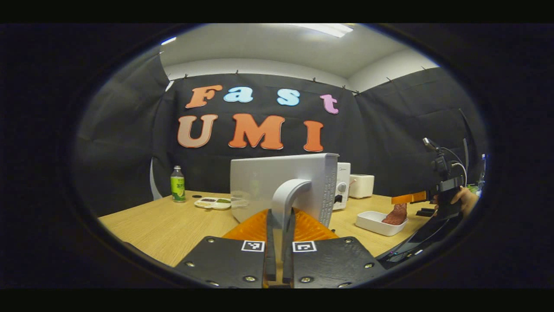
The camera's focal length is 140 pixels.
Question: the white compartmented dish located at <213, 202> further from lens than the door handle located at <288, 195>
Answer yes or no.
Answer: Yes

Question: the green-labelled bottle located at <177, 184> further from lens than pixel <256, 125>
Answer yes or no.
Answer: No

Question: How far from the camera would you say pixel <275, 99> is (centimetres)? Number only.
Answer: 98.3

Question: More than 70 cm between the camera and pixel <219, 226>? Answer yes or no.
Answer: No

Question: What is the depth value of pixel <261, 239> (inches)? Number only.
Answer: 3.2

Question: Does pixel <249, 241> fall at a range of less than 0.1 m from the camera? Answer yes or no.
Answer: Yes

